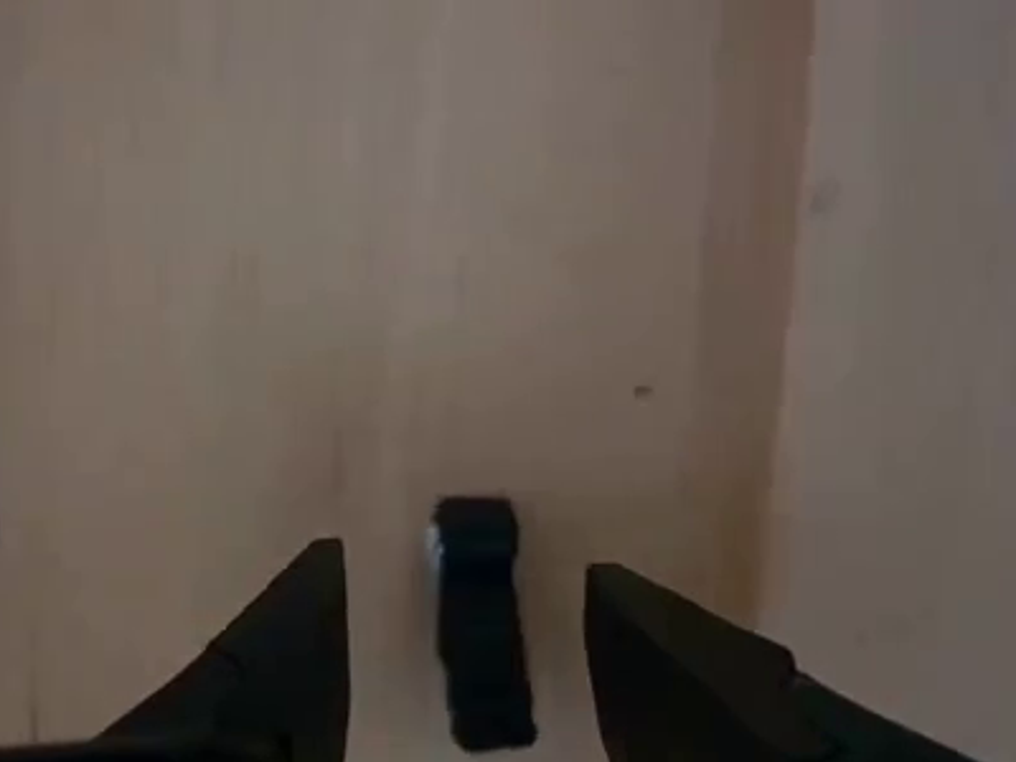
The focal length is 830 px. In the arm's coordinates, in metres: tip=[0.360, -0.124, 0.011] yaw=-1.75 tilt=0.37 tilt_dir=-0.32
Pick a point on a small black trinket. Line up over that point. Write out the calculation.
Small black trinket: at (481, 623)
Going straight down, the gripper lands at: (505, 600)
Offset right in the picture ≈ -0.003 m
Offset up in the picture ≈ -0.004 m
Picture right, in the arm's axes = (cos(yaw), sin(yaw)) = (cos(-1.75), sin(-1.75)) = (-0.178, -0.984)
Picture up, in the arm's axes = (-sin(yaw), cos(yaw)) = (0.984, -0.178)
Move = offset right × picture right + offset up × picture up = -0.003 × (-0.178, -0.984) + (-0.004) × (0.984, -0.178) = (-0.003, 0.004) m
New position = tip + move = (0.360, -0.124) + (-0.003, 0.004) = (0.357, -0.120) m
Length of the move = √((-0.003)² + 0.004²) = 0.005 m
Lined up before the move (within 0.02 m)? 0.005 < 0.02, so yes
